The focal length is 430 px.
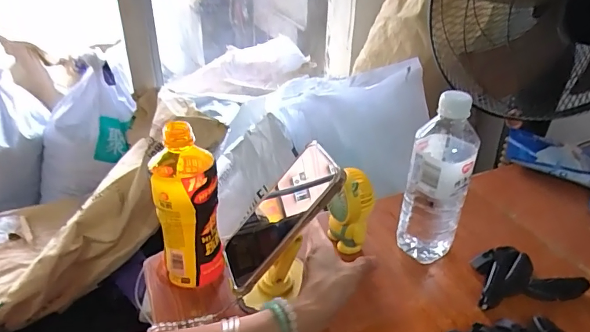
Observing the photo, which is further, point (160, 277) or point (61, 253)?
point (61, 253)

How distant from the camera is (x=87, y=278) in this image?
815mm

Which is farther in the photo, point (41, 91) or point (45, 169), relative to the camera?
point (41, 91)

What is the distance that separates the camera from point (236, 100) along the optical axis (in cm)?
120.0

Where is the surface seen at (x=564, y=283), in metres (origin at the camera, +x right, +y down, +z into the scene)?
(0.308, 0.134, 0.489)

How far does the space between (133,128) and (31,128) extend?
315 mm

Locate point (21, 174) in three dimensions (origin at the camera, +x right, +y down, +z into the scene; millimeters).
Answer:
(-732, 22, 1143)

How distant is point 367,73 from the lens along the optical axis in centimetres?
114.4

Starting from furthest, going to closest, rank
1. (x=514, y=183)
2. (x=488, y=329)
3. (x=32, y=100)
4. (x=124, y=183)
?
(x=32, y=100) → (x=124, y=183) → (x=514, y=183) → (x=488, y=329)

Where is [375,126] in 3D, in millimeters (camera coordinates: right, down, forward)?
(204, -101, 1086)

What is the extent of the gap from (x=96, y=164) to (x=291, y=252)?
81.4 cm

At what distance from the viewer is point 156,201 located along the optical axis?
43.3cm

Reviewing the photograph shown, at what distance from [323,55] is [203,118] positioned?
101.4cm

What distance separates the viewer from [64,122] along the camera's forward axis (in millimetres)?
1110

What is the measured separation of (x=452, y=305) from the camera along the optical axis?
1.587ft

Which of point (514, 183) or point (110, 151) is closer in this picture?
point (514, 183)

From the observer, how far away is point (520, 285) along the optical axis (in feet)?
1.61

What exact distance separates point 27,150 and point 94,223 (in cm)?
54.8

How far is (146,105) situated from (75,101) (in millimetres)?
181

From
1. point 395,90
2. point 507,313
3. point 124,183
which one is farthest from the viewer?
point 395,90

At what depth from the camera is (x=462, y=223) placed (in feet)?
2.00

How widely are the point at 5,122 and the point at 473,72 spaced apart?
1114mm

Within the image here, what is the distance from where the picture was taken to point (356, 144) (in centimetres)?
109.1
